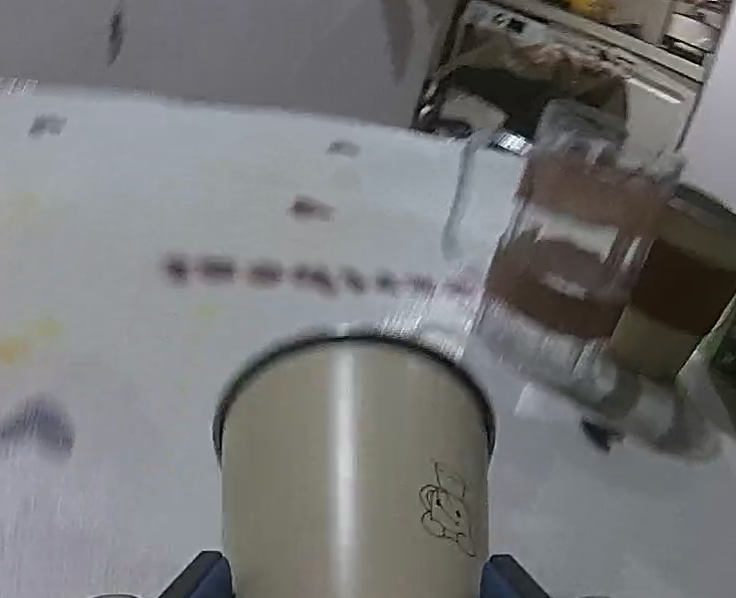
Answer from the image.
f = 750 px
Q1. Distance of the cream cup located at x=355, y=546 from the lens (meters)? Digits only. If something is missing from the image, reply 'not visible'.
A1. 0.134

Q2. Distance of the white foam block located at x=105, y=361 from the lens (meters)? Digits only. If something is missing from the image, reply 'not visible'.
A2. not visible

